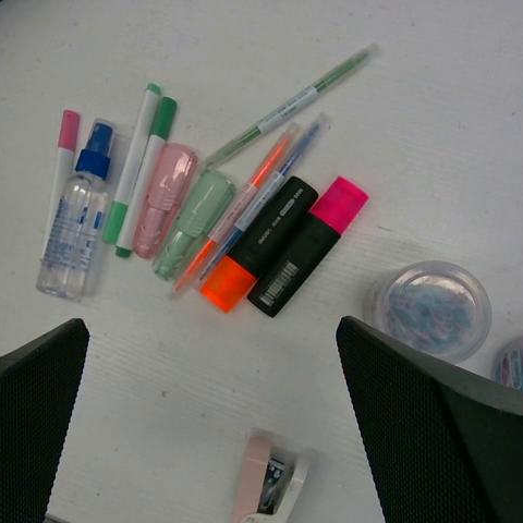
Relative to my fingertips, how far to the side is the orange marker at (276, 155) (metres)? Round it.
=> 0.04 m right.
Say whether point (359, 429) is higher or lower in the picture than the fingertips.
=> Lower.
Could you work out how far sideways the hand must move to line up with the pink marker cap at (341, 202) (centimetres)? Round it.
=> 8 cm right.
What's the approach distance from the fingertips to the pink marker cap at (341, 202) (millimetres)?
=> 135 mm.
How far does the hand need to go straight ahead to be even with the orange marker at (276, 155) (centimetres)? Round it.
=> 17 cm.
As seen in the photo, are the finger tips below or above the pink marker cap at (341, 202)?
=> Below.
